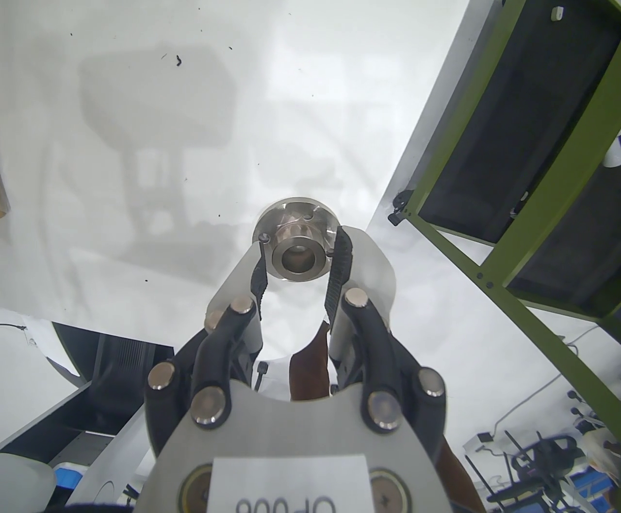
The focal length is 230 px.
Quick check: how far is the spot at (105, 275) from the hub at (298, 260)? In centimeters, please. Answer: roughly 14.0 centimeters
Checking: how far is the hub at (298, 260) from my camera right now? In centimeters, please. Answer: Depth: 13.6 centimeters.
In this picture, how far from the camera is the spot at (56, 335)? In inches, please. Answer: Close to 22.6 inches.
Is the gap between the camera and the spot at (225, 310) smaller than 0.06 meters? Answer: no
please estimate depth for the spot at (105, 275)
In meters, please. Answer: Estimated at 0.160 meters.
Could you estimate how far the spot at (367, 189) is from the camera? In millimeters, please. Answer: Somewhere near 132 millimeters.
